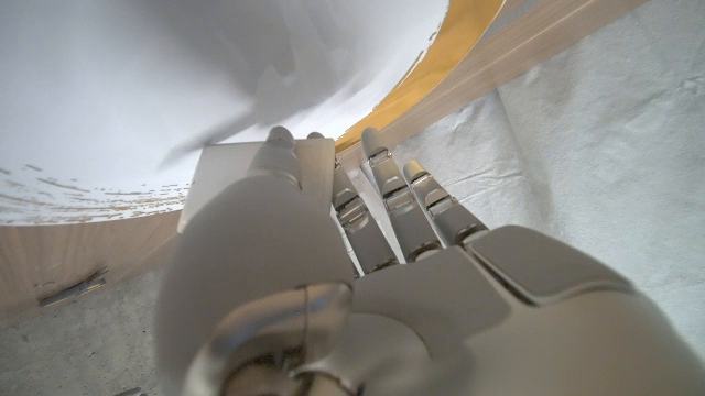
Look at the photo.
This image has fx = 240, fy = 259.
[INFO] camera depth of pixel <119, 244>: 11.5 in.
[INFO] depth difference (pixel <473, 164> farther than pixel <421, 62>): 10.9 in.
[INFO] camera depth of pixel <579, 45>: 13.8 in.
